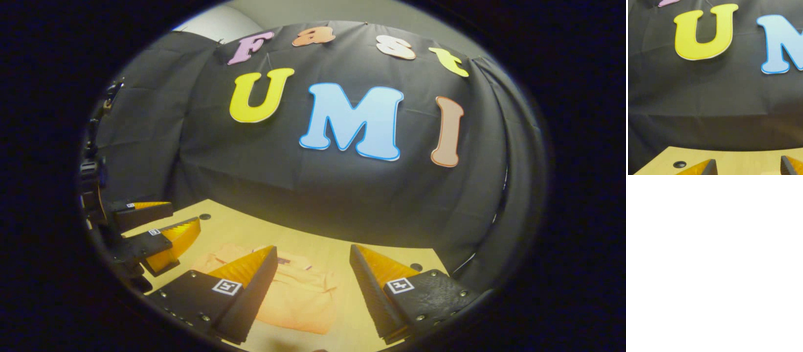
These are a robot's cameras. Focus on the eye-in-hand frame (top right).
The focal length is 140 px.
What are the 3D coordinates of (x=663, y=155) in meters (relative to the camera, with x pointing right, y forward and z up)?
(-0.248, 0.531, -0.327)

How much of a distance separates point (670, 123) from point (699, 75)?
0.293m

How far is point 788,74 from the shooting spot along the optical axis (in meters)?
0.489

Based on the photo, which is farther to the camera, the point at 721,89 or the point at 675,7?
the point at 675,7

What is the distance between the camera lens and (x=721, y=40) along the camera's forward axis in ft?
1.901

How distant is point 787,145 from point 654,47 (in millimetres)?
839

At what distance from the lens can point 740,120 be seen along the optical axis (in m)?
0.531

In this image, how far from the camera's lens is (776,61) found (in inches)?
19.80

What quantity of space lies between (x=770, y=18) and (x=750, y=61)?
252 millimetres

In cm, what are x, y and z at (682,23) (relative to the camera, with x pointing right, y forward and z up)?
(-18.5, 63.7, 36.8)

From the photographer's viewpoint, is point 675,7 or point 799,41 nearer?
point 799,41

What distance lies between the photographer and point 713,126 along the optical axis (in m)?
0.565

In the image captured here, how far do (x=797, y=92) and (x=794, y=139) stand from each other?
0.226m

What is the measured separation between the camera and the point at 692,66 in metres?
0.609

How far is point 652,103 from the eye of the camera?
66.9 centimetres

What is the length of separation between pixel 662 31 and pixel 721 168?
782mm

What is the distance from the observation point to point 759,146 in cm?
50.9

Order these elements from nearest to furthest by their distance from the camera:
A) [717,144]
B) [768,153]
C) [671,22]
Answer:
1. [768,153]
2. [717,144]
3. [671,22]

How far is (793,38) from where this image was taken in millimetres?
480

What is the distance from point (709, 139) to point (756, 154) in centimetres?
21.5

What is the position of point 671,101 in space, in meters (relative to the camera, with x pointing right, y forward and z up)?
(-0.206, 0.631, -0.071)

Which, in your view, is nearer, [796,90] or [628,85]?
[796,90]

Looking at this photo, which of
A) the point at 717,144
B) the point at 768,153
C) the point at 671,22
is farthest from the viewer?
the point at 671,22
